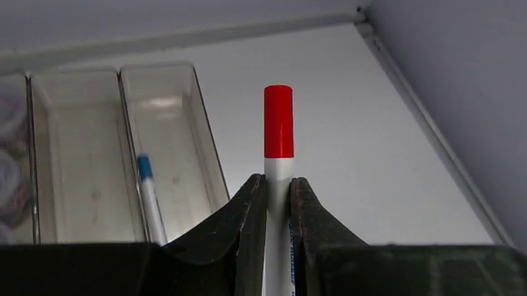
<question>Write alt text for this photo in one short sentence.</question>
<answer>A robot gripper holds an upright pen-like object above a pale surface with open compartments to the left.</answer>
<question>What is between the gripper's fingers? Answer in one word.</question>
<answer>Marker</answer>
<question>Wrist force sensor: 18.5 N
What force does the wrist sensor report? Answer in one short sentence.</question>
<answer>The wrist force sensor reads 18.5 N.</answer>
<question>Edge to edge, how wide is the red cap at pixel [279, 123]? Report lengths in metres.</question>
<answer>0.012 m</answer>
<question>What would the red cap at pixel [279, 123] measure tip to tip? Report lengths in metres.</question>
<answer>0.031 m</answer>
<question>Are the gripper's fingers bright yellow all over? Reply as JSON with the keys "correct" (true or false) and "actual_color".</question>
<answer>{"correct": false, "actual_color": "black"}</answer>
